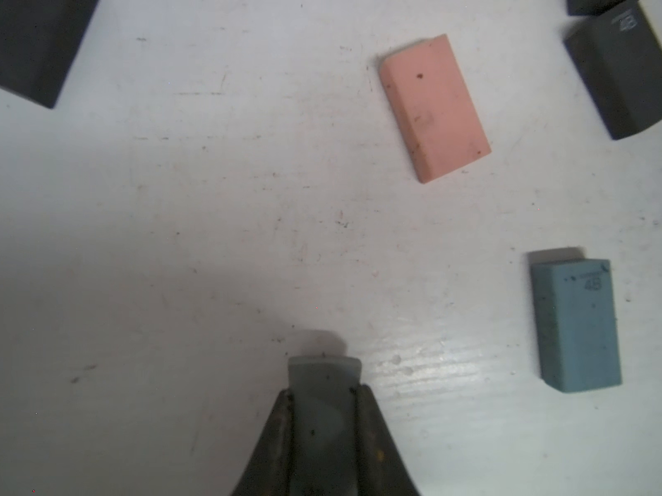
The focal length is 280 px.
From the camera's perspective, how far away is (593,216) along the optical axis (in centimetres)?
11.5

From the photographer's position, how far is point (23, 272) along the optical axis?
0.09 meters

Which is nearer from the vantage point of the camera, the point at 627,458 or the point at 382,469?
the point at 382,469

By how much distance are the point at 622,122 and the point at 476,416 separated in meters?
0.12

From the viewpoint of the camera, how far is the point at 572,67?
0.374 feet

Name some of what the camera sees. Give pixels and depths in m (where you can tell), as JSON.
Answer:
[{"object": "greenish-grey eraser", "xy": [324, 373]}, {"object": "teal eraser", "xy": [576, 321], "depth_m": 0.106}, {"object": "pink eraser", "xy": [435, 107], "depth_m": 0.099}]

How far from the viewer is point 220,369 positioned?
0.10m

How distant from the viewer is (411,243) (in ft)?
0.35

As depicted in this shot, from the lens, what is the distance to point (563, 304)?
0.345 ft

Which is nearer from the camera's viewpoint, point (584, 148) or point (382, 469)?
point (382, 469)

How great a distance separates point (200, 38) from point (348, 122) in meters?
0.06

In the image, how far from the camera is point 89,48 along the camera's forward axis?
0.312 ft

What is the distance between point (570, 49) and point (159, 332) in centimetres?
18.7

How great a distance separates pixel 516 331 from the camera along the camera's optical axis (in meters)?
0.11

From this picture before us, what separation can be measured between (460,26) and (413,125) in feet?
0.15

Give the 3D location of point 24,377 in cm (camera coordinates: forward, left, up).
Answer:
(9.3, 10.7, -4.2)

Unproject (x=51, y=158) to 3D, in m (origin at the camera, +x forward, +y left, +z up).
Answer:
(0.094, 0.099, 0.030)
